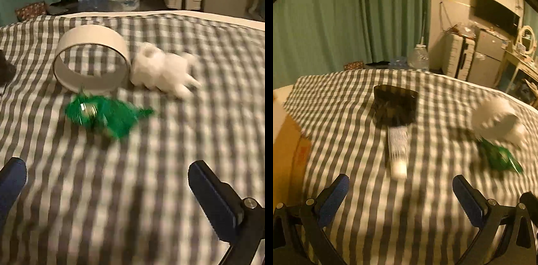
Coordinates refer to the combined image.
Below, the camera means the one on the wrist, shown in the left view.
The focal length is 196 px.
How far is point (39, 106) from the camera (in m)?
0.23
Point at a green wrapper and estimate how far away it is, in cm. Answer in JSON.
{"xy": [105, 114], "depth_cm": 17.6}
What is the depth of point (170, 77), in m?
0.20
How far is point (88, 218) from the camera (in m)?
0.15
